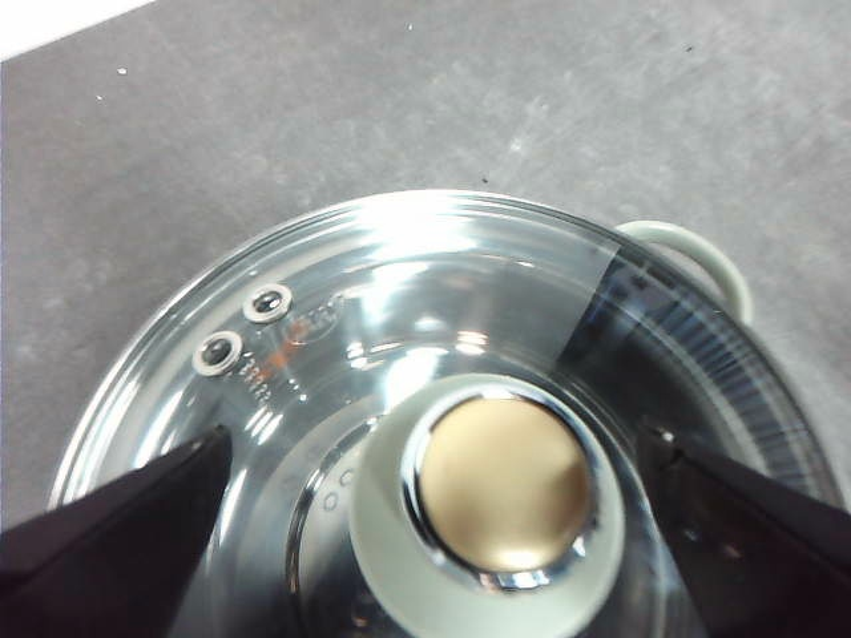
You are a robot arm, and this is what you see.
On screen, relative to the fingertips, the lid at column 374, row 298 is higher.
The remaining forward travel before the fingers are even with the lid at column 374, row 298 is 11.1 centimeters.
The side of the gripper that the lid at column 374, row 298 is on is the left.
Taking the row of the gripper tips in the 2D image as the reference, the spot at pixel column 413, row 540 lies below it.
